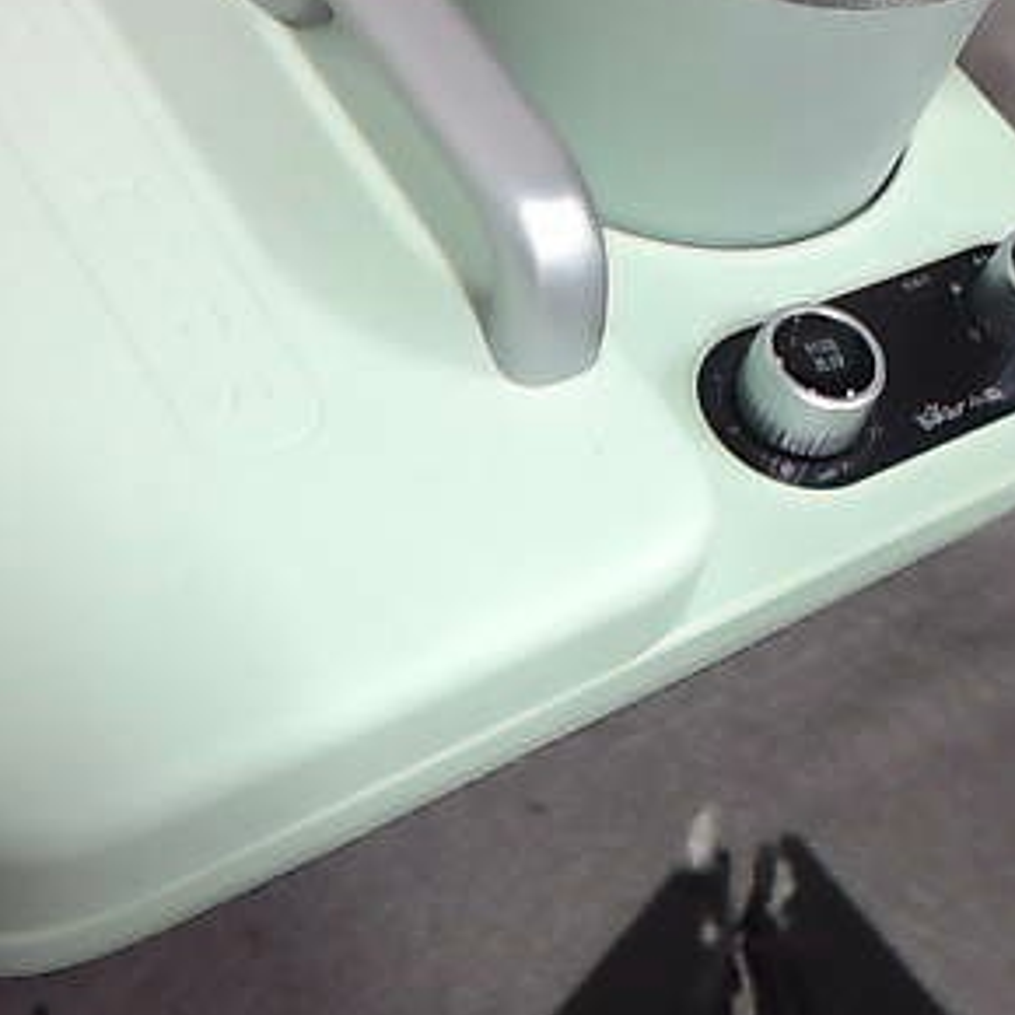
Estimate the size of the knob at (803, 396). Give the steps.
Real size ≈ 3.8 cm
Endpoints: (780, 450), (841, 312)
Size in pixels = sqrt((841 - 780)^2 + (450 - 312)^2) = 151 px
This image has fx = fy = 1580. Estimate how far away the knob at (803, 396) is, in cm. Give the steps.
Distance from the camera = focal length * real size / size in pixels = 1580 * 3.8 / 151 = 39.8 cm
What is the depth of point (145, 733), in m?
0.27
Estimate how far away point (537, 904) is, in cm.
36.1
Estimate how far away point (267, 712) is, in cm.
27.3
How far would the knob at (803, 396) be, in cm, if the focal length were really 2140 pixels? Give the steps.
Distance from the camera = focal length * real size / size in pixels = 2140 * 3.8 / 151 = 53.9 cm
